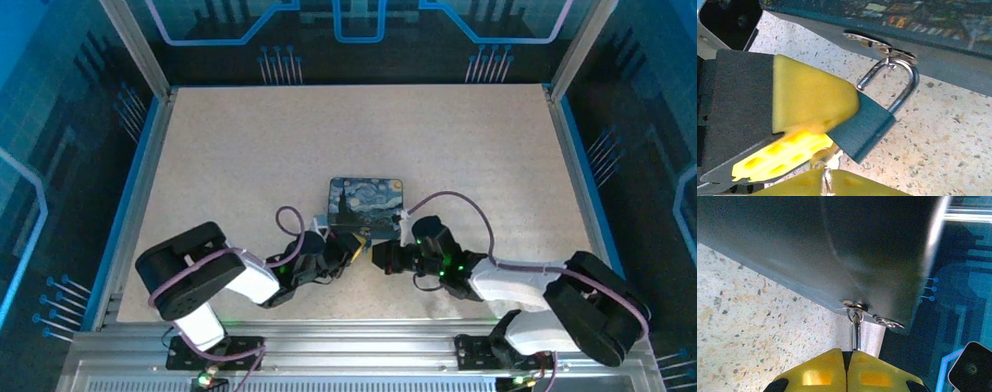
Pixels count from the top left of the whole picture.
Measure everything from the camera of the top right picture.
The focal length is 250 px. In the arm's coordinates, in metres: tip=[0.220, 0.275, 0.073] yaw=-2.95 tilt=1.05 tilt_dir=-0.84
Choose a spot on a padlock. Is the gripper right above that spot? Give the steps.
Padlock: at (870, 128)
Where the gripper would land: (903, 183)
Offset right in the image ≈ 0.012 m, ignoring height (the point only appears left of the landing spot because of the viewpoint)
Offset up in the image ≈ 0.021 m
Image right, in the arm's axes = (cos(yaw), sin(yaw)) = (cos(-2.95), sin(-2.95)) = (-0.982, -0.190)
Image up, in the arm's axes = (-sin(yaw), cos(yaw)) = (0.190, -0.982)
Move = offset right · image right + offset up · image up = 0.012 · (-0.982, -0.190) + 0.021 · (0.190, -0.982) = (-0.008, -0.023) m
New position = tip + move = (0.220, 0.275) + (-0.008, -0.023) = (0.212, 0.252) m
Distance to move = √((-0.008)² + (-0.023)²) = 0.024 m
Lined up (within 0.02 m)? 0.024 ≥ 0.02, so no
